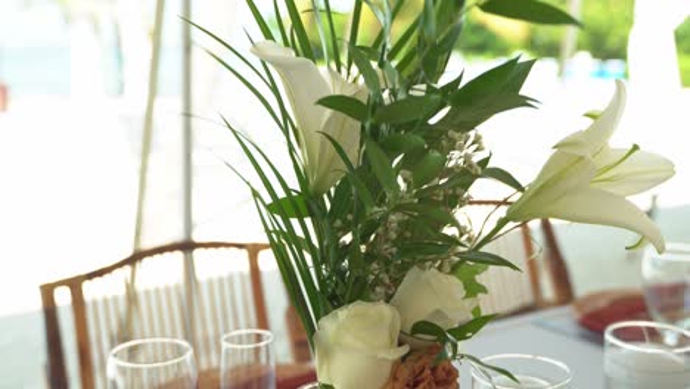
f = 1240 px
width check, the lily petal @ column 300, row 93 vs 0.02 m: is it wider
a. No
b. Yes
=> b
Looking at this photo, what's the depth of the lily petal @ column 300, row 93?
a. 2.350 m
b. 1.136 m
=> b
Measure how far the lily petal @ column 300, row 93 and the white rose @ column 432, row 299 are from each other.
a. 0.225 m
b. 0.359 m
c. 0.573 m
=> a
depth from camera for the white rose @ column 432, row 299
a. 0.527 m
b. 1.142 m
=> b
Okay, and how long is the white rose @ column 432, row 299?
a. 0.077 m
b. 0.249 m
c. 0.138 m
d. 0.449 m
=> a
